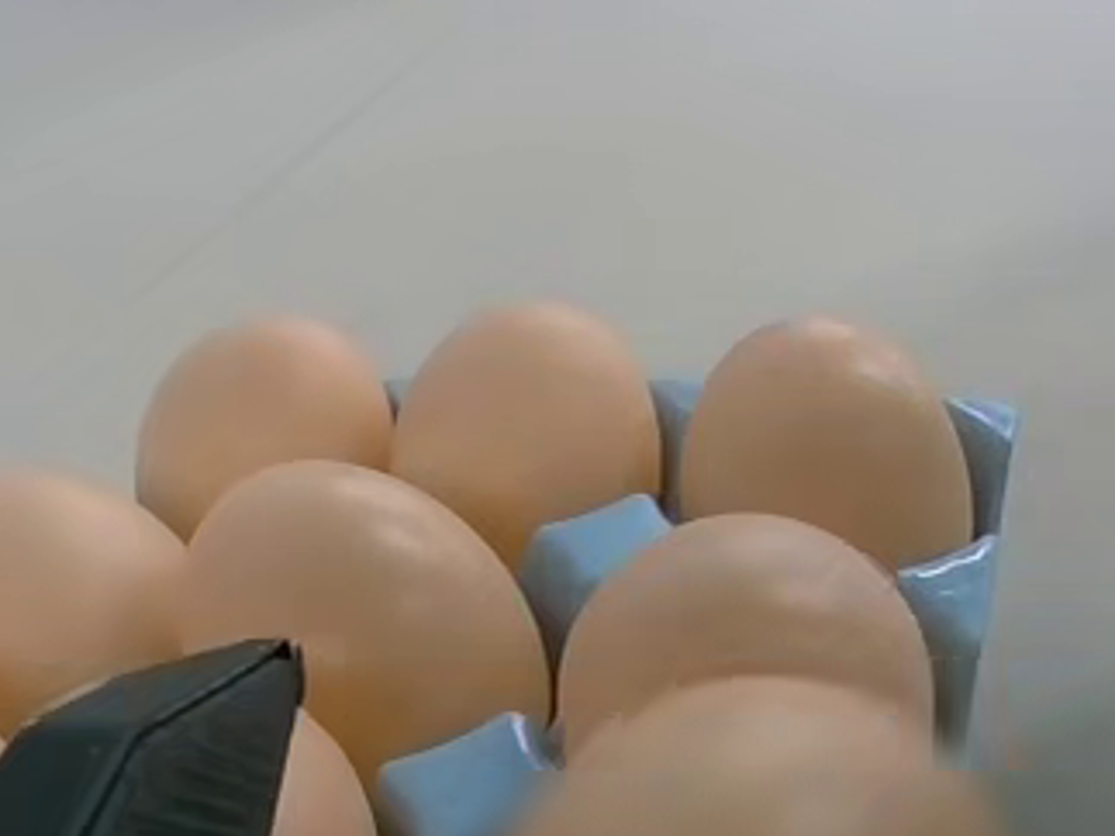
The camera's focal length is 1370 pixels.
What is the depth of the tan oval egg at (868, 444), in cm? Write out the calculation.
True size ≈ 3.8 cm
Edge pixels: (698, 402), (966, 469)
Apparent size = sqrt((966 - 698)^2 + (469 - 402)^2) = 276 px
Distance from the camera = focal length * true size / apparent size = 1370 * 3.8 / 276 = 18.9 cm
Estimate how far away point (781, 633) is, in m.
0.14
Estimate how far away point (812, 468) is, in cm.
18.0
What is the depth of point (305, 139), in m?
0.47
